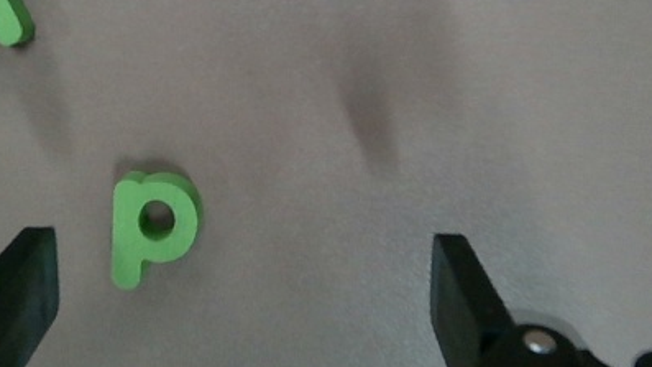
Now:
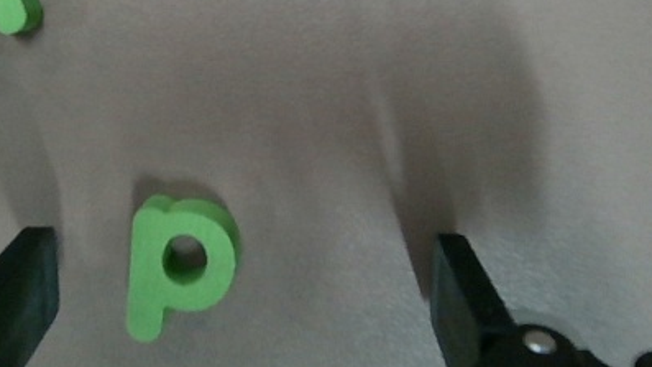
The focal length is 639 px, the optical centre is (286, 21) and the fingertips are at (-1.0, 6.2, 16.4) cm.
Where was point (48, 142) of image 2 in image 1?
[41, 132]
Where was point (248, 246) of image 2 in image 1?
[208, 207]
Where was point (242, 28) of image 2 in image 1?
[195, 33]
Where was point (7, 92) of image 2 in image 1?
[6, 93]
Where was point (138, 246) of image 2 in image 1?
[118, 211]
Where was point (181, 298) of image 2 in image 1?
[155, 252]
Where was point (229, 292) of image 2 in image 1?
[194, 244]
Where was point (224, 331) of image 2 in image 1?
[192, 279]
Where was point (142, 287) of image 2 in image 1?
[122, 244]
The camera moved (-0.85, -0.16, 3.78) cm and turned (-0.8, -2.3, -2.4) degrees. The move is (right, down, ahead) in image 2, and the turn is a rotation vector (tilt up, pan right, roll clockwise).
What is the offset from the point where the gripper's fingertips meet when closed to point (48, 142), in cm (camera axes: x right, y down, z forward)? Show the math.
In image 1: (41, 132)
Lens distortion: small
With the camera's turn undone = (41, 132) rotated by (0.8, 2.3, 2.4) degrees = (66, 112)
Disparity in y = 112 - 142 = -30 px
Pixels from centre = 112 - 21 = 91 px
Depth = (focal length * move down - pixels from centre * move ahead) / disparity = (639 * (-0.16) - 91 * 3.78) / (-30) = (-102.24 - 343.98) / (-30) = -446.22 / (-30) = 14.9 cm
Right of the camera = (x - centre x) * depth / focal length = (48 - 286) * 14.9 / 639 = -5.5 cm
Down from the camera = (y - centre y) * depth / focal length = (142 - 21) * 14.9 / 639 = 2.8 cm
Offset = (right, down, depth) - fingertips = (-5.5, 2.8, 14.9) - (-1.0, 6.2, 16.4) = (-4.5, -3.4, -1.5) cm
Between the fingers? no
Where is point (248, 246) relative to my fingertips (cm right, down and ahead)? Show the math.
In image 1: (208, 207)
Lens distortion: small
With the camera's turn undone = (208, 207) rotated by (0.8, 2.3, 2.4) degrees = (227, 194)
Disparity in y = 194 - 246 = -52 px
Pixels from centre = 194 - 21 = 173 px
Depth = (focal length * move down - pixels from centre * move ahead) / disparity = (639 * (-0.16) - 173 * 3.78) / (-52) = (-102.24 - 653.94) / (-52) = -756.18 / (-52) = 14.5 cm
Right of the camera = (x - centre x) * depth / focal length = (248 - 286) * 14.5 / 639 = -0.9 cm
Down from the camera = (y - centre y) * depth / focal length = (246 - 21) * 14.5 / 639 = 5.1 cm
Offset = (right, down, depth) - fingertips = (-0.9, 5.1, 14.5) - (-1.0, 6.2, 16.4) = (0.1, -1.1, -1.9) cm
Between the fingers? maybe
